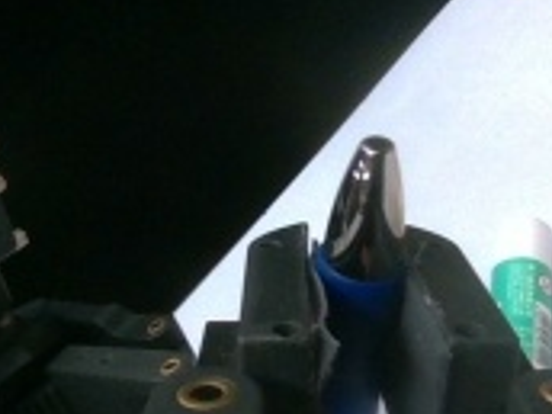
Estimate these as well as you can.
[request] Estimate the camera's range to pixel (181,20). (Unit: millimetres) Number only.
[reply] 1108
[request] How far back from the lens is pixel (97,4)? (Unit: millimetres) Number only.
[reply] 1052
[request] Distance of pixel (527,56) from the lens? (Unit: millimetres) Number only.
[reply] 449
